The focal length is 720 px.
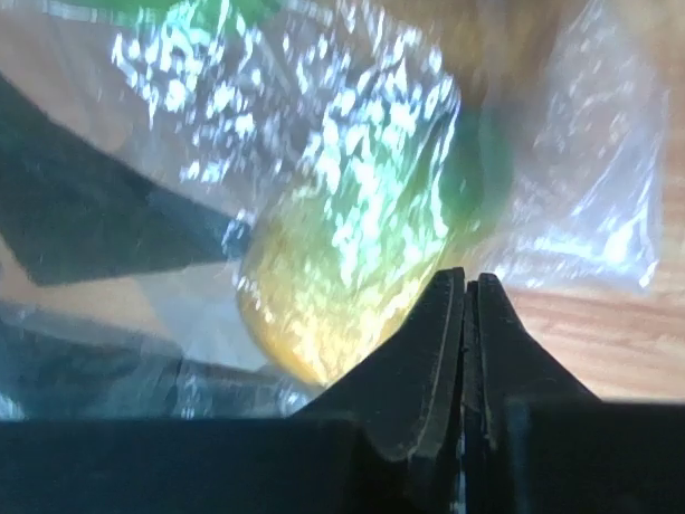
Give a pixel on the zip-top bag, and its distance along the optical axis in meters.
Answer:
(562,205), 0.209 meters

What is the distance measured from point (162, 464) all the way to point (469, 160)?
0.586 feet

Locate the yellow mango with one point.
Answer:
(327, 279)

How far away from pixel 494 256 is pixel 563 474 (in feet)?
0.651

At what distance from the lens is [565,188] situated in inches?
8.14

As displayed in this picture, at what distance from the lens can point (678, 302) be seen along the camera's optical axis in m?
0.215

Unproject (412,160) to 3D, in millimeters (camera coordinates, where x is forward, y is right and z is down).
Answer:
(205, 21, -28)

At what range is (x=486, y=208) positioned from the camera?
0.212 m

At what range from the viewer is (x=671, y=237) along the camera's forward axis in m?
0.204

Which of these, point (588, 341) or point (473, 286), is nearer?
point (473, 286)

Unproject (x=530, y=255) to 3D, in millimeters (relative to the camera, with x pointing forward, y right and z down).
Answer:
(224, 60, 0)

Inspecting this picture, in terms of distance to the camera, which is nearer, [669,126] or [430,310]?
[430,310]

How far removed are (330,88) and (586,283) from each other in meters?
0.103

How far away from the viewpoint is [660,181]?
19.4 cm

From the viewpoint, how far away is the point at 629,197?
0.202 metres

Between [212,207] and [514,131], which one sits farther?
[212,207]

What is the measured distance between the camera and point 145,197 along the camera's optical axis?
0.258 metres

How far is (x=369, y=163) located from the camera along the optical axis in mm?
210

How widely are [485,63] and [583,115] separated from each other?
3.2 centimetres
